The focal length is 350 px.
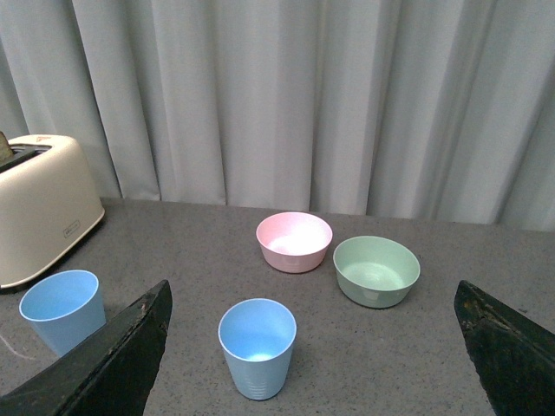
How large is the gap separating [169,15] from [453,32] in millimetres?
428

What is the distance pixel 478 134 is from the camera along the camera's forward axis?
61.4cm

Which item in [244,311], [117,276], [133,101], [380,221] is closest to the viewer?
[244,311]

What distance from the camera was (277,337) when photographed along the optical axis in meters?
0.38

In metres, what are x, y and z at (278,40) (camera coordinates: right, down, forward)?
(0.001, -0.264, 0.526)

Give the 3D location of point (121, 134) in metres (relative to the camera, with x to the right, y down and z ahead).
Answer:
(-0.290, -0.144, 0.637)

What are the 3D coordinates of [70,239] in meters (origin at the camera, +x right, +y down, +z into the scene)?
(-0.342, 0.045, 0.566)

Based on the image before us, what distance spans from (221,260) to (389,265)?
26.4 centimetres

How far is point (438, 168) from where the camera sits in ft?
2.17

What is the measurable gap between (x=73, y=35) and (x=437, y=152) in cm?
66.3

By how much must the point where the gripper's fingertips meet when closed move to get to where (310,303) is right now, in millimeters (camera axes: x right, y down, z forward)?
(36, 104, 377)

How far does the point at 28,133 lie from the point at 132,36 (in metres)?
0.32

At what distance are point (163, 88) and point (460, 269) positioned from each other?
56.9 cm

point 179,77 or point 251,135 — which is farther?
point 251,135

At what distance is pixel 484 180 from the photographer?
0.64 metres

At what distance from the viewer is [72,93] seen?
0.61 m

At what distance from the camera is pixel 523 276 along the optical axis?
0.53 m

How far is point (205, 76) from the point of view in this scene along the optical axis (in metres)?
0.58

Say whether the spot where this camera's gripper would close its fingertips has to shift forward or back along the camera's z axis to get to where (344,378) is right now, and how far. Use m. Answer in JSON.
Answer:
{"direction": "forward", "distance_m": 0.279}

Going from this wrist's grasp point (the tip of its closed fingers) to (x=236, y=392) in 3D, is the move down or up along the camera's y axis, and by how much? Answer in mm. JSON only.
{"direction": "down", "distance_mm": 169}

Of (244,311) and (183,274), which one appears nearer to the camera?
(244,311)

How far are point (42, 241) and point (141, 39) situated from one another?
36.2 centimetres

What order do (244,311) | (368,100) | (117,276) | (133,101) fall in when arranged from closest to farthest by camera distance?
(244,311)
(117,276)
(368,100)
(133,101)

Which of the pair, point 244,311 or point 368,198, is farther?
point 368,198

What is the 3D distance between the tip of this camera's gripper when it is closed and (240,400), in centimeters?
31.5

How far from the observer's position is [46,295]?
391mm

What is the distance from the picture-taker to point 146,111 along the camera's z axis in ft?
2.11
